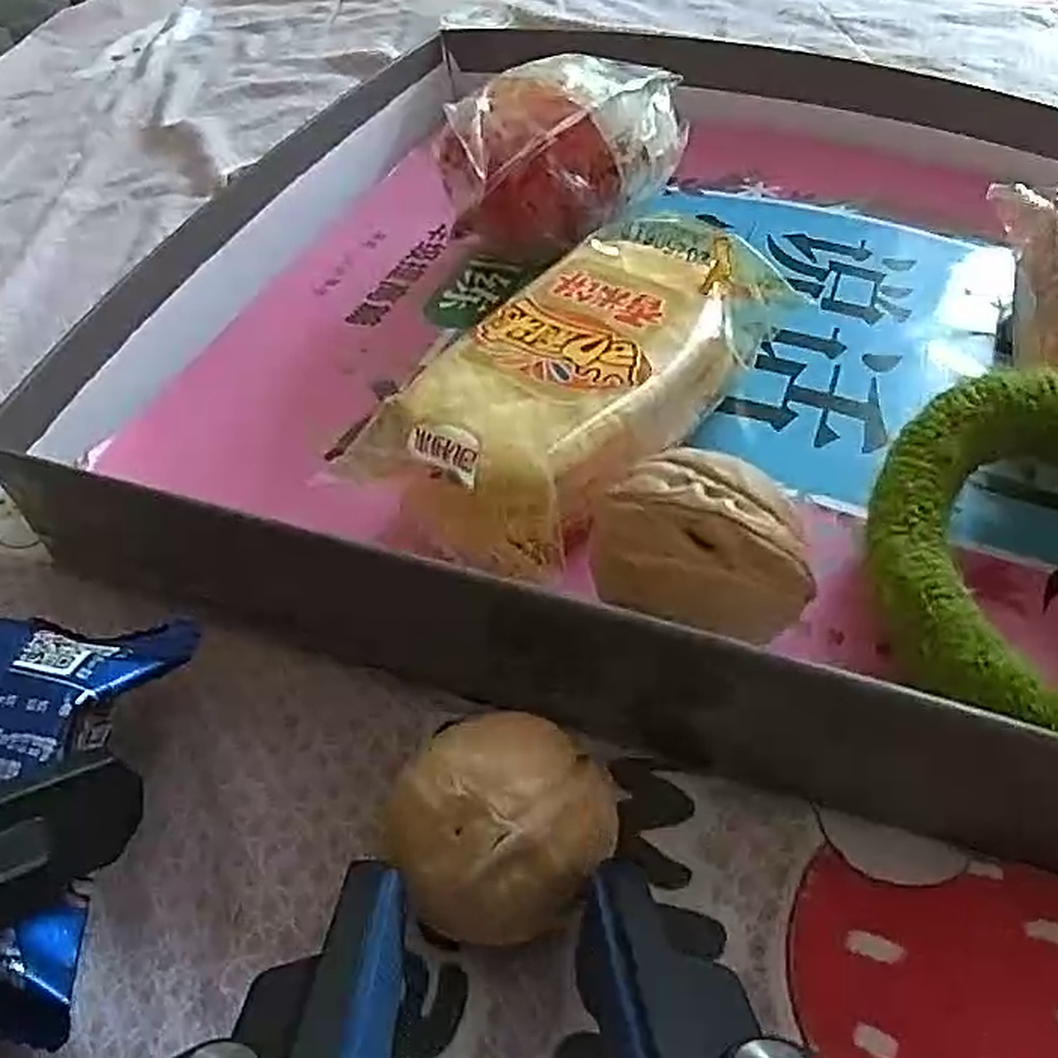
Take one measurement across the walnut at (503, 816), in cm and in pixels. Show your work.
Actual span ≈ 3.5 cm
Endpoints: (427, 931), (562, 729)
Span in the image = √((562 − 427)² + (931 − 729)²) = 243 px
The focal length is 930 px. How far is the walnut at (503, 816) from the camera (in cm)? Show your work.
Distance = focal length × actual span ÷ span in the image = 930 × 3.5 ÷ 243 = 13.4 cm
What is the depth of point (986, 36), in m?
0.300
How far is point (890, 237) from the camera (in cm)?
21.9
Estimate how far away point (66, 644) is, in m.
0.142
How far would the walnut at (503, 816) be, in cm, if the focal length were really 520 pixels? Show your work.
Distance = focal length × actual span ÷ span in the image = 520 × 3.5 ÷ 243 = 7.5 cm
